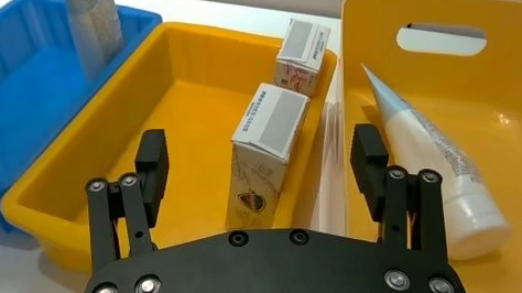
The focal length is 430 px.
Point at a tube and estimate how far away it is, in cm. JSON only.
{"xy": [478, 228], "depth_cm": 28.9}
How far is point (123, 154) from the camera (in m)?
0.377
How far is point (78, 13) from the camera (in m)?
0.344
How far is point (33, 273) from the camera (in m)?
0.306
